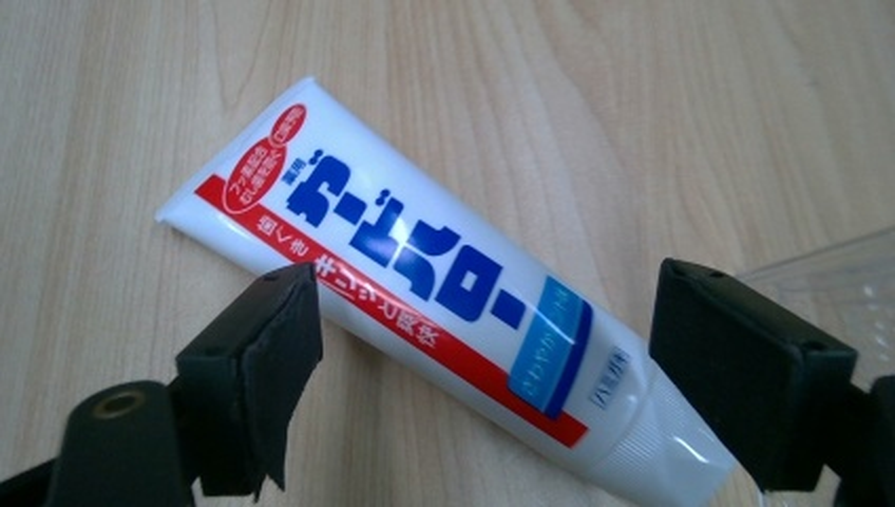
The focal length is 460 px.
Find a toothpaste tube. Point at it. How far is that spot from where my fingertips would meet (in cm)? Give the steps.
Where the fingertips would meet: at (483, 280), depth ≈ 11.2 cm
Toothpaste tube: at (309, 195), depth ≈ 12.2 cm
Forward = object depth - fingertip depth = 12.2 - 11.2 = 1.0 cm
Right of the fingertips ≈ -4.5 cm
Down from the fingertips ≈ -2.2 cm
Distance = √(forward² + right² + down²) = √(1.0² + (-4.5)² + (-2.2)²) = 5.1 cm
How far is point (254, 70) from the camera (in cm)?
14.7
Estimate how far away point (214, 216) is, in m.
0.120
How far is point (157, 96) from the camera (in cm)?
13.9
